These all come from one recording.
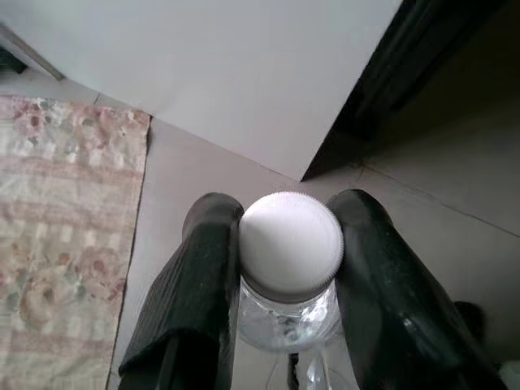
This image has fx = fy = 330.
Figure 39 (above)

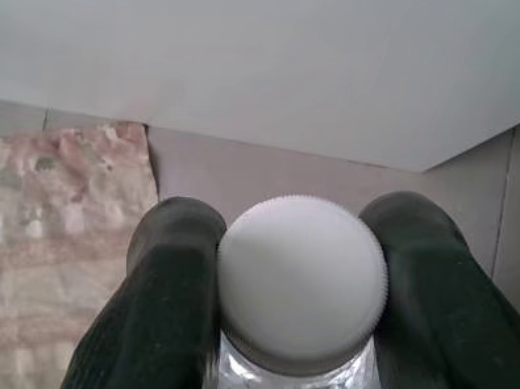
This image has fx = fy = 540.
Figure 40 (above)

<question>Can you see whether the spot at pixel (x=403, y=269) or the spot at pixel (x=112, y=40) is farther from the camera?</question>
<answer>The spot at pixel (x=112, y=40)</answer>
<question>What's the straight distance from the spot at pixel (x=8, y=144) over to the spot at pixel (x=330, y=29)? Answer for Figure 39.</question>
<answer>772 millimeters</answer>
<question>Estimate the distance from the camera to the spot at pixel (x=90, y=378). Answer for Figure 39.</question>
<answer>629 millimeters</answer>
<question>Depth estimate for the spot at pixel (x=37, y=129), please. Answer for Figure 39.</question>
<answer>710 millimeters</answer>
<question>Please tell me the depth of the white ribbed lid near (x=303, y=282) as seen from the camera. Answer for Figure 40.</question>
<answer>77 millimeters</answer>
